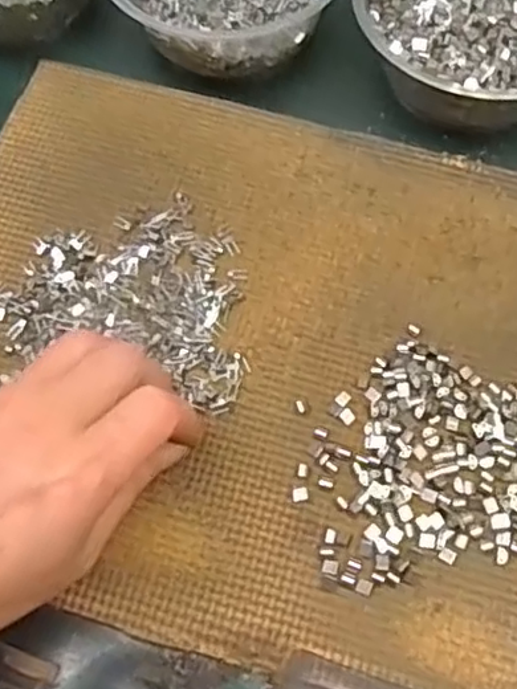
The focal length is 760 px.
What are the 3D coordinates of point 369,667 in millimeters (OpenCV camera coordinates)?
(44, 127, 306)

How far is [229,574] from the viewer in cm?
32.1

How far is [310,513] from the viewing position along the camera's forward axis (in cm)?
32.8

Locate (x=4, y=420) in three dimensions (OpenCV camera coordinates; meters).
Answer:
(-0.091, 0.027, 0.281)

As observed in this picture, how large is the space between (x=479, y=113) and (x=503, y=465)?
7.15 inches

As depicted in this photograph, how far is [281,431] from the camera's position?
343mm

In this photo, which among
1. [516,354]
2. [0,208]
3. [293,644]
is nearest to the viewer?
[293,644]

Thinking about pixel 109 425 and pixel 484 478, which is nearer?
pixel 109 425

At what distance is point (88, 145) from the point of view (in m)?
0.41

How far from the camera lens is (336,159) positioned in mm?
397

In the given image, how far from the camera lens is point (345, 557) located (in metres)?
0.32

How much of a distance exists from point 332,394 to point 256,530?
69mm

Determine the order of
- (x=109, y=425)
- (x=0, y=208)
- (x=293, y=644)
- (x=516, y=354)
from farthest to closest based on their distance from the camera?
(x=0, y=208)
(x=516, y=354)
(x=293, y=644)
(x=109, y=425)

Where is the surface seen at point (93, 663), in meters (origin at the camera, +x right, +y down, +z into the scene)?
(-0.065, 0.127, 0.316)

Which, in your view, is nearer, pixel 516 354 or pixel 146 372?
pixel 146 372

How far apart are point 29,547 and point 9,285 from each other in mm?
153

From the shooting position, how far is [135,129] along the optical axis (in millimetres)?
410

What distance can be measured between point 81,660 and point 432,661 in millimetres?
141

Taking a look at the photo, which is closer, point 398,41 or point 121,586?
point 121,586

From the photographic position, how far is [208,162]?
15.83 inches

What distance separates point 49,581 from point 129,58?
0.34 metres

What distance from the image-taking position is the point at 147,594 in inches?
12.60

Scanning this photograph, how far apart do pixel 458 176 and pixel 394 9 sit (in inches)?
3.66
